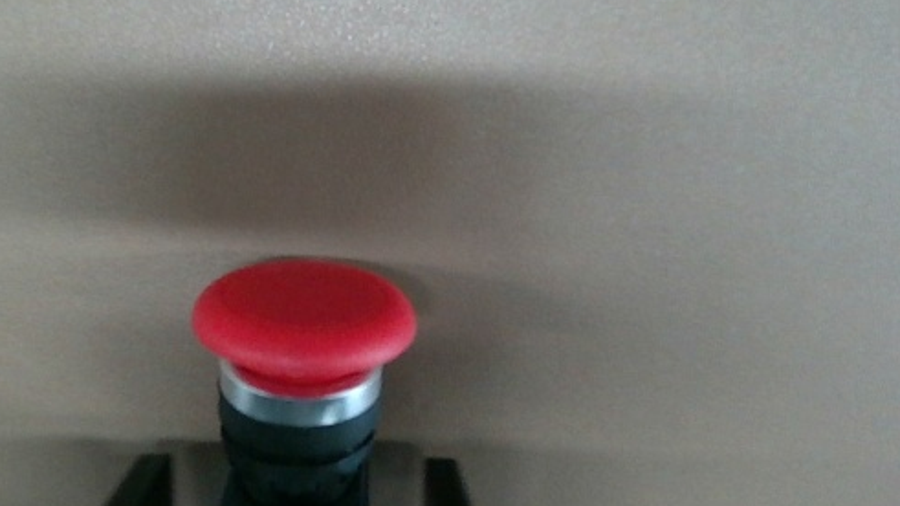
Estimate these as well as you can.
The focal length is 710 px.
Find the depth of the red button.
~4.7 inches
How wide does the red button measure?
~1.5 inches
